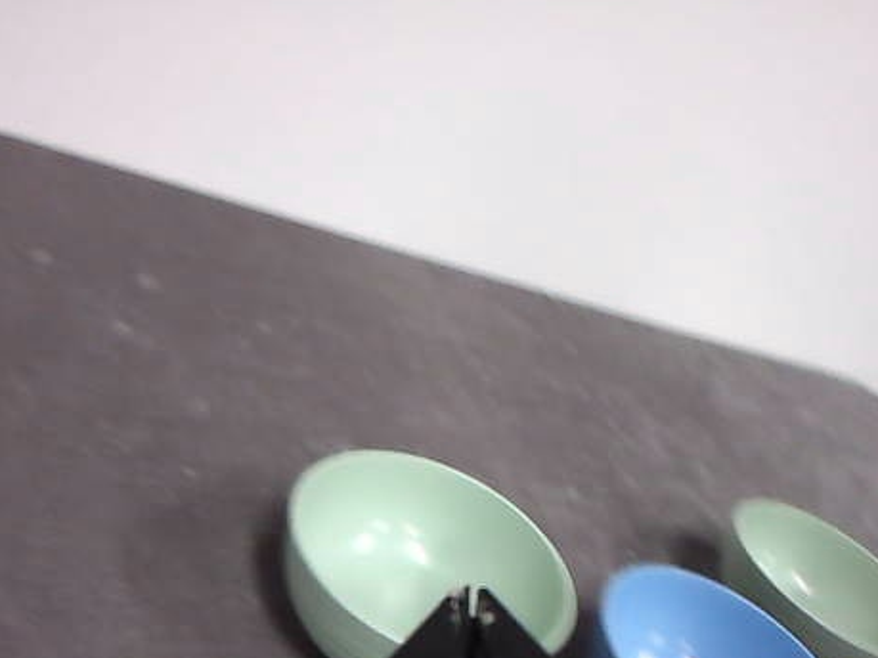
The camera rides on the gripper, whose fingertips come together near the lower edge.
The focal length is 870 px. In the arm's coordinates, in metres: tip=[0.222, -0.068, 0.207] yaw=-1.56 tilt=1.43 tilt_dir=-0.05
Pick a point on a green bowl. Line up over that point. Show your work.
Green bowl: pixel (417, 557)
Where the gripper would land: below the picture
Gap right in the picture ≈ 0.049 m
Gap up in the picture ≈ 0.266 m
Picture right, in the arm's axes = (cos(yaw), sin(yaw)) = (cos(-1.56), sin(-1.56)) = (0.011, -1.000)
Picture up, in the arm's axes = (-sin(yaw), cos(yaw)) = (1.000, 0.011)
Move = gap right * picture right + gap up * picture up = 0.049 * (0.011, -1.000) + 0.266 * (1.000, 0.011) = (0.267, -0.046) m
New position = tip + move = (0.222, -0.068) + (0.267, -0.046) = (0.489, -0.114) m
Length of the move = sqrt(0.267^2 + (-0.046)^2) = 0.271 m
Lined up to begin with (within 0.02 m)? 0.271 >= 0.02, so no
